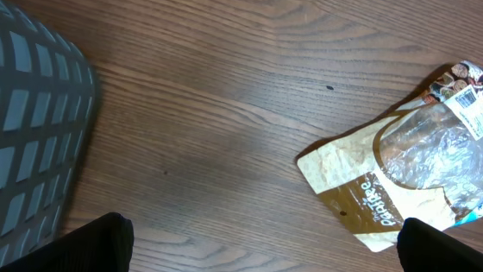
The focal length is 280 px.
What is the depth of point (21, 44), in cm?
15.3
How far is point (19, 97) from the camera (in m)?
0.15
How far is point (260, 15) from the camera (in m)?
0.30
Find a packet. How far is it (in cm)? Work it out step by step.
Pixel: (416, 167)
Edges: (388, 115), (453, 225)
Size in pixels = √((453 - 388)² + (225 - 115)²) = 128 px
Actual size ≈ 13.0 cm
Distance = focal length · actual size / size in pixels = 280 · 13.0 / 128 = 28.4 cm
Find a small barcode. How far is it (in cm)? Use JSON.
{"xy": [466, 99], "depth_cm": 28.4}
